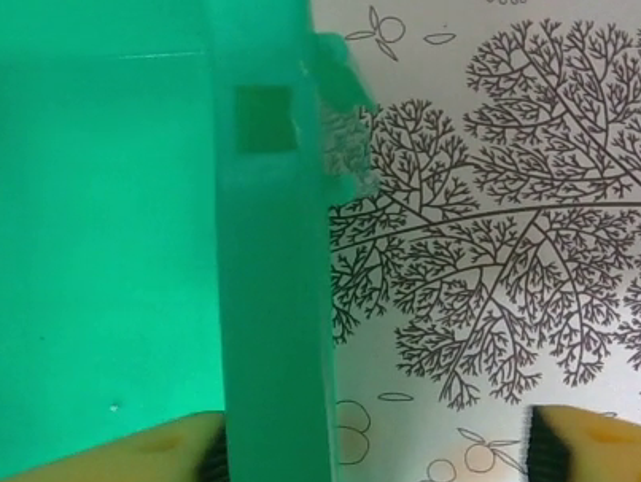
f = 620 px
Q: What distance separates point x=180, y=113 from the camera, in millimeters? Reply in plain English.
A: In camera coordinates, point x=180, y=113 has a depth of 139mm.
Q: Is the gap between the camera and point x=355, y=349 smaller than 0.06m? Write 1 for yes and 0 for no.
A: 0
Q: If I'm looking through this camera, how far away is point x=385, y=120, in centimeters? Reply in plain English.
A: Measured from the camera, point x=385, y=120 is 13.6cm away.
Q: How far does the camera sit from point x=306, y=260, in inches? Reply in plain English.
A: From the viewpoint of this photo, point x=306, y=260 is 2.4in away.
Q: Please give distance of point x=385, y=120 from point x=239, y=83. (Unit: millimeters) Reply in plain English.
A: From point x=385, y=120 to point x=239, y=83 it is 79mm.
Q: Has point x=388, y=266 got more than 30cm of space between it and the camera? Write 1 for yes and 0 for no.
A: 0
